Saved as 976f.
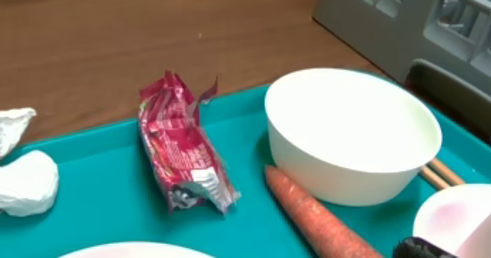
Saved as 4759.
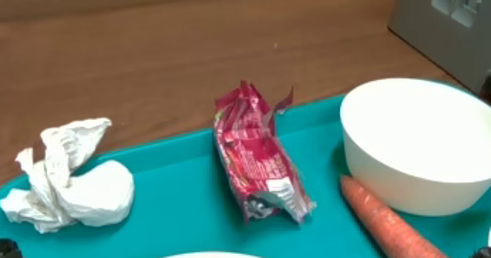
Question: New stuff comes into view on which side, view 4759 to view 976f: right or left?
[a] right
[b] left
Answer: a

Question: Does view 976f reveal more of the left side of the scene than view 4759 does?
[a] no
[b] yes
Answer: a

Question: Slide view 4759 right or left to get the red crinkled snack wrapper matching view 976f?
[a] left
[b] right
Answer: a

